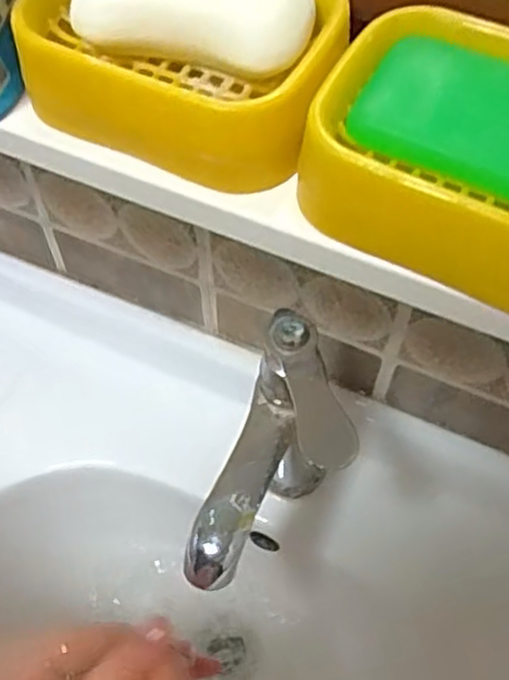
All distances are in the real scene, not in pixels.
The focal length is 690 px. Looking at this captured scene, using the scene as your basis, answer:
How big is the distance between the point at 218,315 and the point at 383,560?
25.6 centimetres

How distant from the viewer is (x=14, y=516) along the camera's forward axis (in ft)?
2.002

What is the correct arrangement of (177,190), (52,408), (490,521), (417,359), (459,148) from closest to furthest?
(459,148), (177,190), (417,359), (490,521), (52,408)

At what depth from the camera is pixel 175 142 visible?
0.898 feet

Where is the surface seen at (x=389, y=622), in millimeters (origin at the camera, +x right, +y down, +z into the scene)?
(121, 251, 581)

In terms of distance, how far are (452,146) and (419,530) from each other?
0.401 metres

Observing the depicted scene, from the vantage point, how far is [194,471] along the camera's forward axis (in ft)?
1.867

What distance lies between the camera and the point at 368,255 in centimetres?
26.3

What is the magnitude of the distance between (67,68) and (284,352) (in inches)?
7.27

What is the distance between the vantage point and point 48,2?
0.295 m

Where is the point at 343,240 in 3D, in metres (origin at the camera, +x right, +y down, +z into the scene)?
(0.033, -0.035, 0.266)

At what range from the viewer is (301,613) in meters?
0.603

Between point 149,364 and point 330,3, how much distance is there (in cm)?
36.5

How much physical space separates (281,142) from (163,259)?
0.295 metres

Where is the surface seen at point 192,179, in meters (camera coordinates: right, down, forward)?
(-0.025, -0.061, 0.283)

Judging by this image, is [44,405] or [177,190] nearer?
[177,190]

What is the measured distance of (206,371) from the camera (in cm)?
58.3

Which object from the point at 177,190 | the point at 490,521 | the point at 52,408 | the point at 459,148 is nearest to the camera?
the point at 459,148

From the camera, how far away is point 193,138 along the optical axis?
268mm

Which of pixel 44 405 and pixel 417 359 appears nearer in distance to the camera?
pixel 417 359

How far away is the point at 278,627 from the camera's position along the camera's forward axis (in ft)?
1.977

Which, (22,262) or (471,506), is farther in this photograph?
(22,262)

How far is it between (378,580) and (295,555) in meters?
0.076
